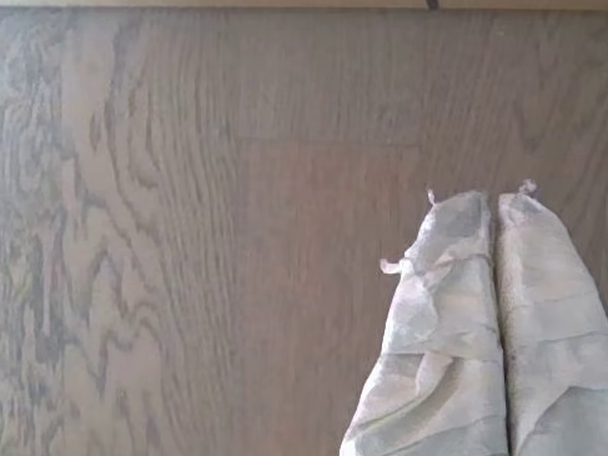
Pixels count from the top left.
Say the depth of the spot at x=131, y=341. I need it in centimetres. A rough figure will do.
roughly 62 centimeters

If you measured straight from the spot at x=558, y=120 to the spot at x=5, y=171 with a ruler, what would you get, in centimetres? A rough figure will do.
roughly 40 centimeters

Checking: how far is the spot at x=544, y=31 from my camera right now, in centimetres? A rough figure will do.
roughly 54 centimeters

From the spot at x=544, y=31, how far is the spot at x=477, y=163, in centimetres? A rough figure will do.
roughly 10 centimeters

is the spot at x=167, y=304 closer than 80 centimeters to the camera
yes

